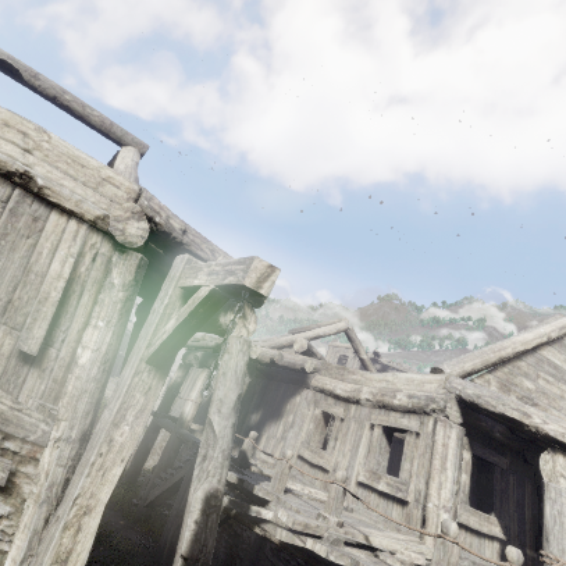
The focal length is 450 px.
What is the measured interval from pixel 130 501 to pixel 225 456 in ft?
31.6

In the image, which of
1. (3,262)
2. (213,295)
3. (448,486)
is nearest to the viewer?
(213,295)

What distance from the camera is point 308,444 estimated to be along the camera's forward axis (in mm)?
12220

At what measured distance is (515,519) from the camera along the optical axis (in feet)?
32.7

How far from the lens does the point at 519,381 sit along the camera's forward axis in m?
11.2

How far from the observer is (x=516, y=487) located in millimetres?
10220

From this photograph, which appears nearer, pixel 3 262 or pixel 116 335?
pixel 3 262

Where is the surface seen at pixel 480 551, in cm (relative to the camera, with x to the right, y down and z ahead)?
(357, 484, 924)

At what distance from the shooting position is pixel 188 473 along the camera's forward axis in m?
11.4

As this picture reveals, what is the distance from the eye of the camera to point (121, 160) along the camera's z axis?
833 cm

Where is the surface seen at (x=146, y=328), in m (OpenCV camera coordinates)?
(-1.14, 0.36, 3.69)

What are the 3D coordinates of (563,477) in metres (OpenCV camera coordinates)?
(4.19, 2.86, 7.53)

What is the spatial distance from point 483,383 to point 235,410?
6560 millimetres

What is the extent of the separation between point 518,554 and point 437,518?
7.61ft

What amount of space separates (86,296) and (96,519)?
9.19ft

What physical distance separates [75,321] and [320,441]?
864 centimetres

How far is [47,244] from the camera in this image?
17.1 ft

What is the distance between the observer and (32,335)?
4942 mm

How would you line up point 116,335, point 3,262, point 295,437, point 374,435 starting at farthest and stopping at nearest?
point 295,437 > point 374,435 > point 116,335 > point 3,262

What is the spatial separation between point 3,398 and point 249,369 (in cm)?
803

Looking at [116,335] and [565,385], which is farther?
[565,385]

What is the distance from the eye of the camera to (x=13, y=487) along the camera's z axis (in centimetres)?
485

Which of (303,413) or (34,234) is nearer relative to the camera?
(34,234)
